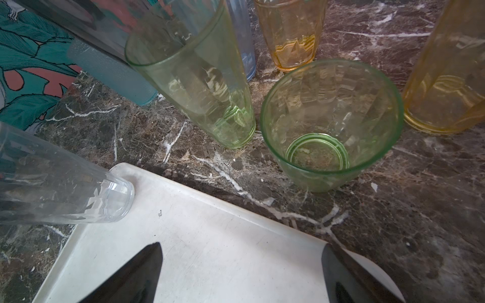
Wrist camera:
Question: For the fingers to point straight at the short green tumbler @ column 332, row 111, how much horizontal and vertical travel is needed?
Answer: right by 3.4 inches / up by 2.0 inches

